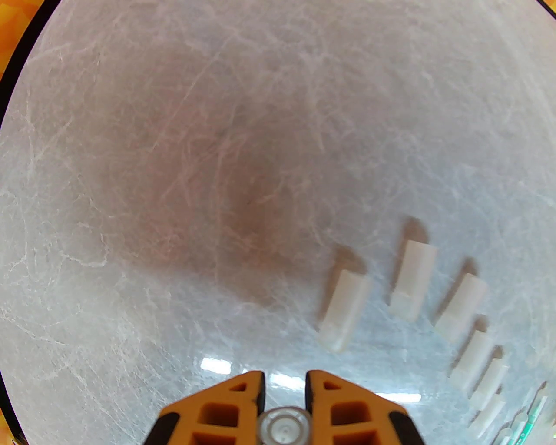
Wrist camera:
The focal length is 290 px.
Estimate the camera's range to the loose pen caps at <410, 282>. [meters] Answer in a sentence.
The loose pen caps at <410, 282> sit about 0.131m away.
Estimate depth: the counter at <173, 173>. [meters] Tell me briefly.
About 0.127m from the camera.
Depth estimate for the point at <190, 13>, please. [meters] Tell me briefly.
Estimated at 0.118m.
Could you work out the distance between the point at <239, 347> and the counter at <173, 173>? [meters] Answer in a sentence.
That's roughly 0.089m.
